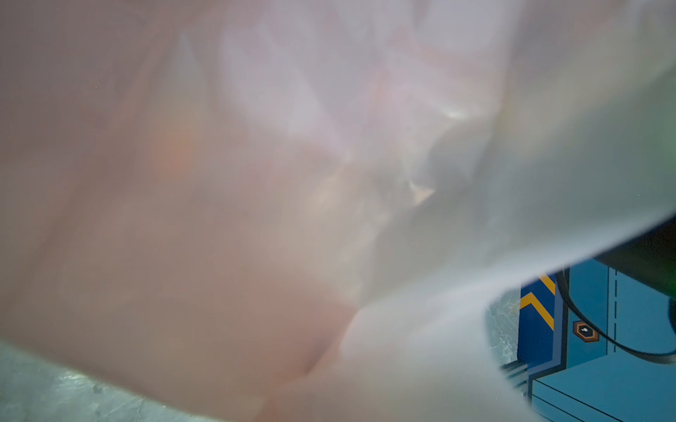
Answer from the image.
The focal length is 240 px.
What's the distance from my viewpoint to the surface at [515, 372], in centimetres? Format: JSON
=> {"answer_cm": 64}
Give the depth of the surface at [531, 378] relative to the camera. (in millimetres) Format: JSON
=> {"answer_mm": 665}
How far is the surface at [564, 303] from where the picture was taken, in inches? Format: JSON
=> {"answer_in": 25}
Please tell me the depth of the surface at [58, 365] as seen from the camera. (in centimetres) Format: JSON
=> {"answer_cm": 18}
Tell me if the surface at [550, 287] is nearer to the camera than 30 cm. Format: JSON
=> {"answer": false}
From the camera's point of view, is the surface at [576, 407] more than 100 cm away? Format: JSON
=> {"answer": false}
